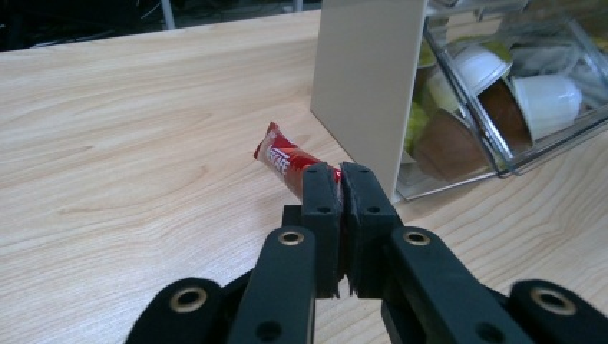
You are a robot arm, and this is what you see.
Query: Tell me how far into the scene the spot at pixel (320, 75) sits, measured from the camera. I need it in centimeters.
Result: It's 26 cm away.
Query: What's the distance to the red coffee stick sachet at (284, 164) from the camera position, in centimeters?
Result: Looks like 15 cm.
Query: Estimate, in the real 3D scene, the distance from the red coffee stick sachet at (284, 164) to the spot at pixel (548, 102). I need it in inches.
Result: About 7 in, straight-line.
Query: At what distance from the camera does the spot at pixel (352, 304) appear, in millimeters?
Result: Estimated at 186 mm.
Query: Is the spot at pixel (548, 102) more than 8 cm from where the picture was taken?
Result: yes
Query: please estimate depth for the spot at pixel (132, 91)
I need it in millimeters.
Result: Around 292 mm.
